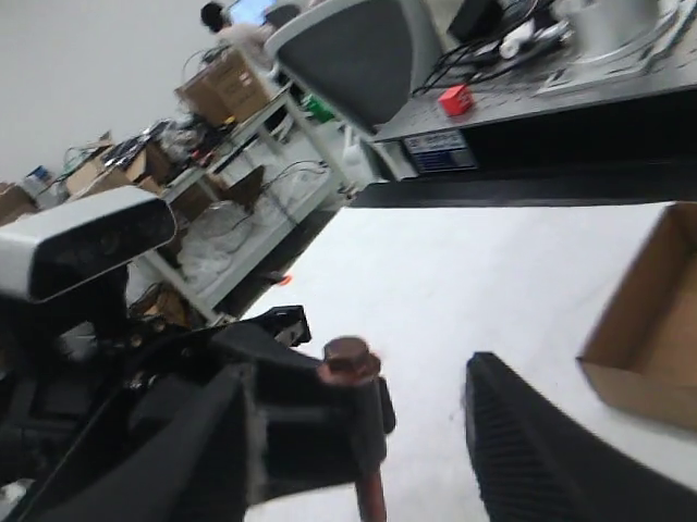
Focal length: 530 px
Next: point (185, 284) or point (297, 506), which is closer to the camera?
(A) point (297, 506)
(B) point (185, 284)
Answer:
A
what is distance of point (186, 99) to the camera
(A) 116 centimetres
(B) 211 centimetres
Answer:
B
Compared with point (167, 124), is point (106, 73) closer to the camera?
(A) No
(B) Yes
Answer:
A
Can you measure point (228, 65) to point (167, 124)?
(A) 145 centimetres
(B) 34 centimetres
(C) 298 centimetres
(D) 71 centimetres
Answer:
B
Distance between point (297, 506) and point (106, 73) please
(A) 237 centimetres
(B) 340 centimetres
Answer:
B
